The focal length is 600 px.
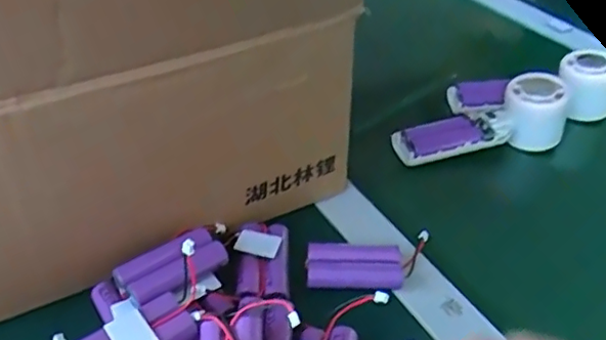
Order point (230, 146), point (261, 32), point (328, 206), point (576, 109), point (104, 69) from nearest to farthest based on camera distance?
point (104, 69)
point (261, 32)
point (230, 146)
point (328, 206)
point (576, 109)

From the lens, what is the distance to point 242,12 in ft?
1.102

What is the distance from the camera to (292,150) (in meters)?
0.436

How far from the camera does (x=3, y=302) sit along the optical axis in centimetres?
38.3

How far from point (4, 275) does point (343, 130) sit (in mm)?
252

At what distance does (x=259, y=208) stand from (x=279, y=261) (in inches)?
2.01

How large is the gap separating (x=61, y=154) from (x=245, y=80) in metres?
0.116

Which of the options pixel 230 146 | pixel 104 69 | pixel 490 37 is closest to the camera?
pixel 104 69

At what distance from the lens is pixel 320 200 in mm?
495

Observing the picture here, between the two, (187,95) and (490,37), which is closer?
(187,95)

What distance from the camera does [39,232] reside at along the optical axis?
36.8 cm

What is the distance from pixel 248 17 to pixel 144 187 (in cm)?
13.0

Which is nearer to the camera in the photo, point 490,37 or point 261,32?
point 261,32

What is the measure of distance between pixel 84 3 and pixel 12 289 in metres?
0.202

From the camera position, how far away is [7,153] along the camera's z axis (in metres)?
0.319

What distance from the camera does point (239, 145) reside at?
0.407 meters

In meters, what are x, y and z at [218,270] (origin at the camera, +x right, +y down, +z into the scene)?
(-0.057, 0.068, 0.404)

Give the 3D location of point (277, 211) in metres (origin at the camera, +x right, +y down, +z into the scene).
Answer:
(-0.020, 0.032, 0.469)

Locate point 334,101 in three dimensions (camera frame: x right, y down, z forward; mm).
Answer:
(23, -49, 433)

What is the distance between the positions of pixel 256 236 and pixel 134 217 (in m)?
0.086

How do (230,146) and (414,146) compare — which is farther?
(414,146)

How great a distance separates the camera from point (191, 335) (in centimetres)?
35.5

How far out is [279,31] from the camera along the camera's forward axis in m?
0.364
